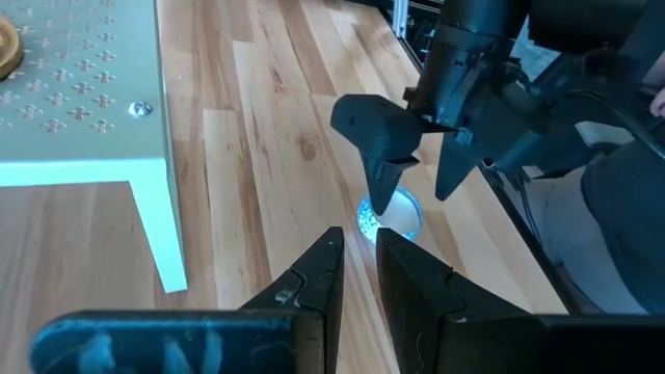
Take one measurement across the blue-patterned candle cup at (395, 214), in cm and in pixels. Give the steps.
Physical size ≈ 6.5 cm
Endpoints: (356, 218), (422, 212)
Size in the image = √((422 − 356)² + (218 − 212)²) = 66 px
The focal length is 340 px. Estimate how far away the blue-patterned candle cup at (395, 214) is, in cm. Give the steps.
Depth = focal length × physical size ÷ size in the image = 340 × 6.5 ÷ 66 = 33.5 cm
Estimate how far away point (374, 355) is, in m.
0.268
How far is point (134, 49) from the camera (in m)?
0.171
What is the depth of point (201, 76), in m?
0.402
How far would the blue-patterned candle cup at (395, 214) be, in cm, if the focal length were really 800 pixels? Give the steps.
Depth = focal length × physical size ÷ size in the image = 800 × 6.5 ÷ 66 = 78.8 cm
